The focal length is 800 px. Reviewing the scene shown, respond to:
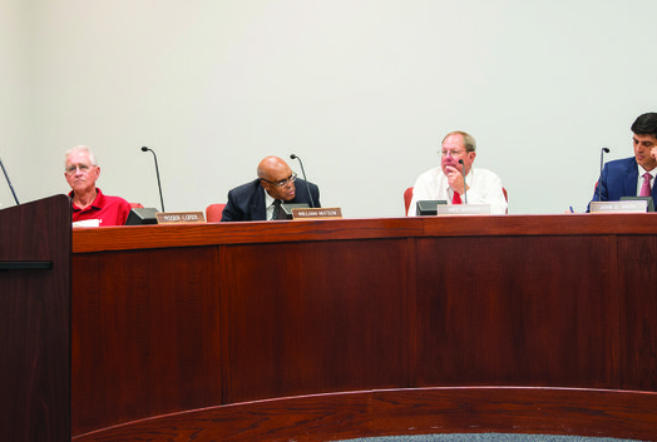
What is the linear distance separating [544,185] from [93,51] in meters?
3.25

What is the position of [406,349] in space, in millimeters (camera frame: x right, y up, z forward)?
(296, -491, 3049)

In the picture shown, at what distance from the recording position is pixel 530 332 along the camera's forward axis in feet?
10.1

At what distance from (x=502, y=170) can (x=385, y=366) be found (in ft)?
7.56

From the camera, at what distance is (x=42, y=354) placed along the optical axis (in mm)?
1881

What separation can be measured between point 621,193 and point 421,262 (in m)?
1.64

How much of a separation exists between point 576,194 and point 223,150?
229 centimetres

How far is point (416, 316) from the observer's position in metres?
3.06

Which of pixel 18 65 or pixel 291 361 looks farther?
pixel 18 65

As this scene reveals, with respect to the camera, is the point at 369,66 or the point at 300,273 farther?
the point at 369,66

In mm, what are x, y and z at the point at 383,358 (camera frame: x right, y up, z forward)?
(204, -522, 3028)

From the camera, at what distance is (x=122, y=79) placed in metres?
5.62

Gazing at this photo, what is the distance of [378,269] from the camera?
120 inches

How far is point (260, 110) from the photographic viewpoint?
17.7 feet

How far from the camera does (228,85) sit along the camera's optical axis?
213 inches

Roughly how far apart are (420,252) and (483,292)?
28 cm

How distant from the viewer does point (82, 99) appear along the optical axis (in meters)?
5.70

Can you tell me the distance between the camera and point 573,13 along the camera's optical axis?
488 cm

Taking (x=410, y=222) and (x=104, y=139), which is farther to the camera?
(x=104, y=139)

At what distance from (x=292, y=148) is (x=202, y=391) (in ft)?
9.23

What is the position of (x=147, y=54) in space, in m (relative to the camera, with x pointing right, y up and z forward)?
(-1.28, 1.18, 5.56)
